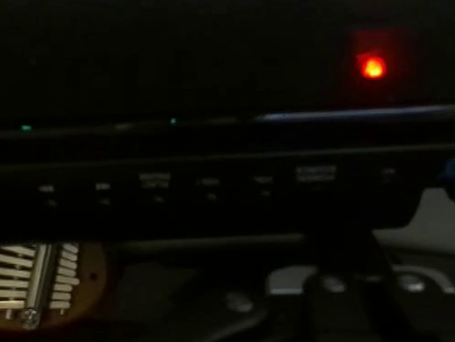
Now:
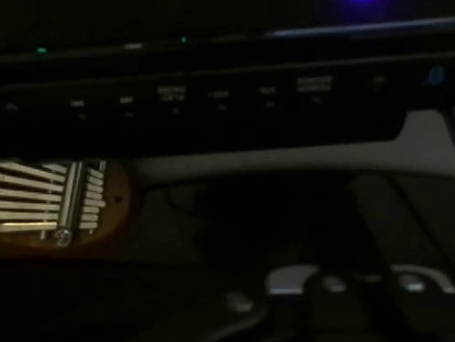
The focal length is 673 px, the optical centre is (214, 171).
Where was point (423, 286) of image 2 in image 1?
on the gripper
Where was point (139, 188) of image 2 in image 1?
[117, 263]
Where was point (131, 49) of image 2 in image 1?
[117, 129]
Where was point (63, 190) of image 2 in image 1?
[33, 266]
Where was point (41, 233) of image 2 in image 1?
[7, 312]
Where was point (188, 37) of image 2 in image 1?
[174, 118]
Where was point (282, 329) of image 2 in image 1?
on the gripper
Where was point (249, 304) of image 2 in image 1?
on the gripper
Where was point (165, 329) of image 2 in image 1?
on the gripper
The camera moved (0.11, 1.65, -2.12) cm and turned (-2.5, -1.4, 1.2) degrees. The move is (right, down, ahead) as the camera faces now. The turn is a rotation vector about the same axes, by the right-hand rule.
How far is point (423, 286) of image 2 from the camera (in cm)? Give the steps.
Match in image 1: it moves with the camera, so can't triangulate
Estimated depth: about 12.8 cm
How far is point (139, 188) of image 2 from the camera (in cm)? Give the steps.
Match in image 1: (117, 263)
Lens distortion: small
Without the rotation = (117, 263) rotated by (2.5, 1.4, -1.2) degrees = (136, 235)
Shift in y = 235 - 188 = 47 px
Pixels from centre = 235 - 171 = 64 px
Depth = (focal length * move down - pixels from centre * move ahead) / shift = (673 * 1.65 - 64 * (-2.12)) / 47 = (1110.45 - (-135.68)) / 47 = 1246.13 / 47 = 26.5 cm
